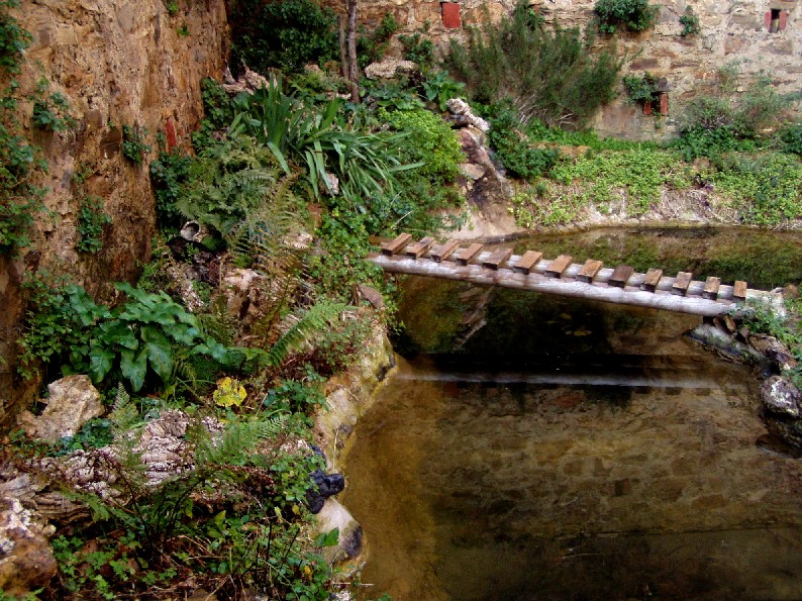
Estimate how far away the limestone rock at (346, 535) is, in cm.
370.7
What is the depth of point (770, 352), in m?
5.24
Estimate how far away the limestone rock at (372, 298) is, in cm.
564.5
